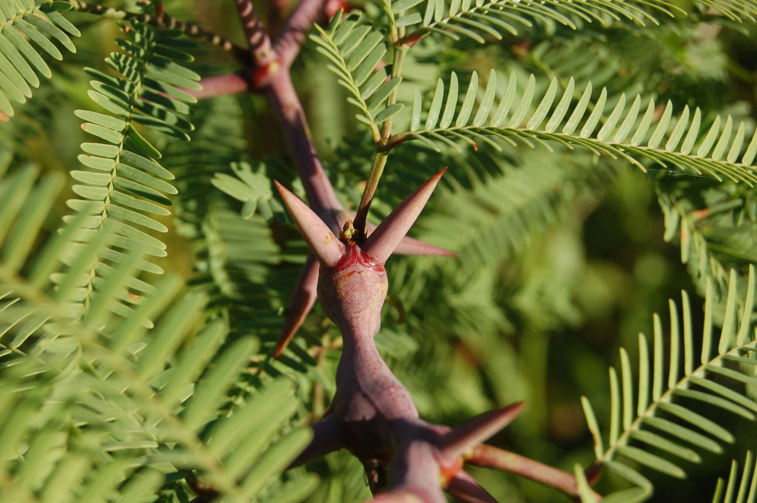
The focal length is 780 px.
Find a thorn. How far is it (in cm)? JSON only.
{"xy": [299, 303], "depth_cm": 16.0}
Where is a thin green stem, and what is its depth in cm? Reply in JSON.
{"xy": [381, 144], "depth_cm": 14.2}
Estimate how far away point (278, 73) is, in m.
0.191
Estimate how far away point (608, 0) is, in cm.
16.5
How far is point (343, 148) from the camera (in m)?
0.217
